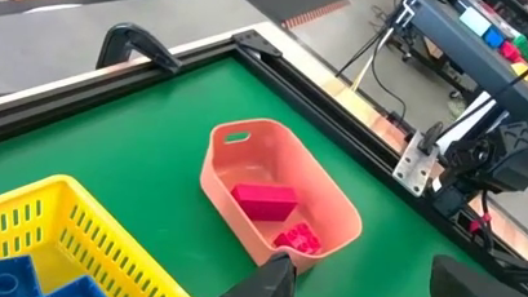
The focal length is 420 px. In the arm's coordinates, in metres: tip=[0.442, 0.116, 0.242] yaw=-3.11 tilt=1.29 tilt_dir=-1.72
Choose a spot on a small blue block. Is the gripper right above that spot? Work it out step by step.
Small blue block: pixel (3, 280)
Going straight down, the gripper lands: below the picture
Gap right in the picture ≈ -0.116 m
Gap up in the picture ≈ 0.089 m
Picture right, in the arm's axes = (cos(yaw), sin(yaw)) = (cos(-3.11), sin(-3.11)) = (-1.000, -0.032)
Picture up, in the arm's axes = (-sin(yaw), cos(yaw)) = (0.032, -1.000)
Move = gap right · picture right + gap up · picture up = -0.116 · (-1.000, -0.032) + 0.089 · (0.032, -1.000) = (0.119, -0.085) m
Goal = tip + move = (0.442, 0.116) + (0.119, -0.085) = (0.561, 0.031) m
Length of the move = √(0.119² + (-0.085)²) = 0.146 m
Lined up (within 0.02 m)? 0.146 ≥ 0.02, so no
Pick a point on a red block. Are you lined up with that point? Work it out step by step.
Red block: pixel (266, 202)
Going straight down, the gripper lands: below the picture
Gap right in the picture ≈ 0.032 m
Gap up in the picture ≈ 0.239 m
Picture right, in the arm's axes = (cos(yaw), sin(yaw)) = (cos(-3.11), sin(-3.11)) = (-1.000, -0.032)
Picture up, in the arm's axes = (-sin(yaw), cos(yaw)) = (0.032, -1.000)
Move = gap right · picture right + gap up · picture up = 0.032 · (-1.000, -0.032) + 0.239 · (0.032, -1.000) = (-0.024, -0.240) m
Goal = tip + move = (0.442, 0.116) + (-0.024, -0.240) = (0.418, -0.124) m
Length of the move = √((-0.024)² + (-0.240)²) = 0.241 m
Lined up (within 0.02 m)? 0.241 ≥ 0.02, so no
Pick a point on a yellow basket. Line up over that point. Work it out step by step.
Yellow basket: pixel (43, 221)
Going straight down, the gripper lands: below the picture
Gap right in the picture ≈ -0.117 m
Gap up in the picture ≈ 0.134 m
Picture right, in the arm's axes = (cos(yaw), sin(yaw)) = (cos(-3.11), sin(-3.11)) = (-1.000, -0.032)
Picture up, in the arm's axes = (-sin(yaw), cos(yaw)) = (0.032, -1.000)
Move = gap right · picture right + gap up · picture up = -0.117 · (-1.000, -0.032) + 0.134 · (0.032, -1.000) = (0.121, -0.130) m
Goal = tip + move = (0.442, 0.116) + (0.121, -0.130) = (0.563, -0.014) m
Length of the move = √(0.121² + (-0.130)²) = 0.178 m
Already lined up (within 0.02 m)? 0.178 ≥ 0.02, so no
